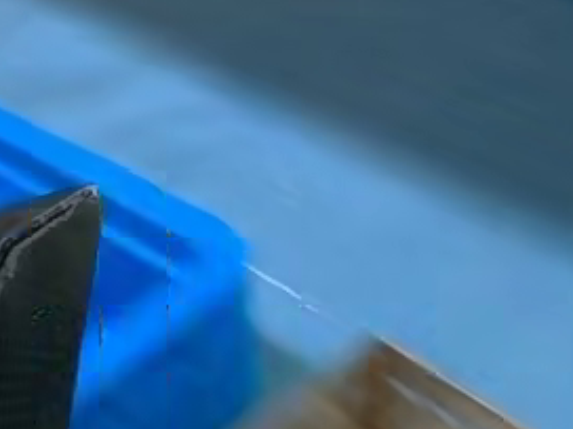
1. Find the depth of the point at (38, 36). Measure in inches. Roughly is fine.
about 19 in
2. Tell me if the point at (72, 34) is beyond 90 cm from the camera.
nope
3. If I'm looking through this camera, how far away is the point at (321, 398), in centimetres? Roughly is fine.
about 23 cm
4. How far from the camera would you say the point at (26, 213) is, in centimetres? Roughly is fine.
about 9 cm
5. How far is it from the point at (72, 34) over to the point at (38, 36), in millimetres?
about 20 mm
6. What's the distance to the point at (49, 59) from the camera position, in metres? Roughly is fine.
about 0.46 m
